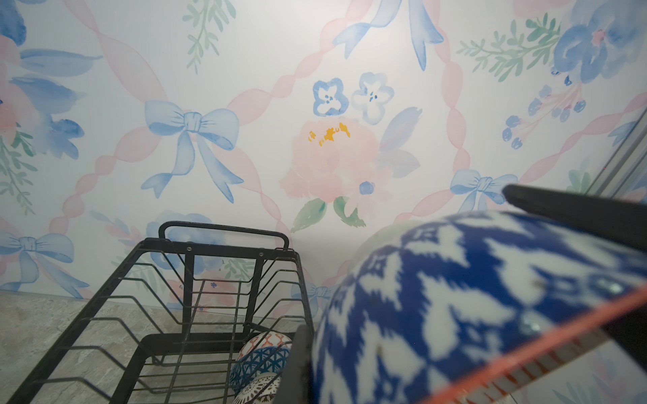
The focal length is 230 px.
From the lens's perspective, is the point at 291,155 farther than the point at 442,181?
No

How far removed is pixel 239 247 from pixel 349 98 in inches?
11.23

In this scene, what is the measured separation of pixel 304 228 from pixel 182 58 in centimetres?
32.9

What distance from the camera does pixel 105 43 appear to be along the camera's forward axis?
319 millimetres

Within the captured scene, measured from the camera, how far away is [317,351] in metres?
0.07

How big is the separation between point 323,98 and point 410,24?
167mm

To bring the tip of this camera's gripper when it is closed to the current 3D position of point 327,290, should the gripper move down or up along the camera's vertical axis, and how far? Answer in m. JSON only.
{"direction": "down", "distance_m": 0.133}

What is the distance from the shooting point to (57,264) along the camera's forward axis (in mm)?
439

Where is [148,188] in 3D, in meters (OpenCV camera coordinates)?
(-0.301, -0.032, 0.402)

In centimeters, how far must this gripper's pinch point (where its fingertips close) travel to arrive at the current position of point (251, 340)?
32.9

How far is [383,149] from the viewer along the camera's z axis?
419 mm

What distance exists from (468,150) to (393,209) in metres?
0.17

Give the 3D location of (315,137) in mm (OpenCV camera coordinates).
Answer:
(-5, -115, 400)

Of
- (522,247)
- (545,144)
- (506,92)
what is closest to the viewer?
(522,247)

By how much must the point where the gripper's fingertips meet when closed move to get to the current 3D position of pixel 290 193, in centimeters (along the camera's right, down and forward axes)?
(-5.3, -7.7, 34.0)

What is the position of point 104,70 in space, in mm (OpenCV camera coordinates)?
(-311, -188, 330)

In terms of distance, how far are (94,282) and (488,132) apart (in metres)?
0.83

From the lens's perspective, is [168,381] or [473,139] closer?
[168,381]

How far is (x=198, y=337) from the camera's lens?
393 mm

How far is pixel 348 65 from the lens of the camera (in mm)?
361

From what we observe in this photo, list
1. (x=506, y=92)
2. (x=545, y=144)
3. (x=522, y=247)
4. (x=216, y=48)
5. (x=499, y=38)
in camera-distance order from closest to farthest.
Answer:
1. (x=522, y=247)
2. (x=216, y=48)
3. (x=499, y=38)
4. (x=506, y=92)
5. (x=545, y=144)

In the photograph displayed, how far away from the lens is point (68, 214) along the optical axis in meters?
0.41

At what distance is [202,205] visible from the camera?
42.5 centimetres

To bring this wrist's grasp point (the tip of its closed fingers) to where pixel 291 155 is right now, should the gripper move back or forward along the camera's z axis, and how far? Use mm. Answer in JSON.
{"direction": "forward", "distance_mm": 313}

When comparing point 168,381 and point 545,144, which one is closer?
point 168,381

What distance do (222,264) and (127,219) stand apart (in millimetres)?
186

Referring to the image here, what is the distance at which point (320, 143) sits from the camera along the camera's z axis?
0.41 metres
